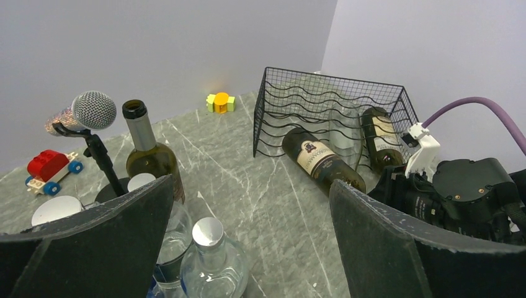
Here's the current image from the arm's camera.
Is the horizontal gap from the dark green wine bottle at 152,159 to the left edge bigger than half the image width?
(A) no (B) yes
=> (A)
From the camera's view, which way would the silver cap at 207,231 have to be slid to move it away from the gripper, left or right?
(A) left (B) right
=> (A)
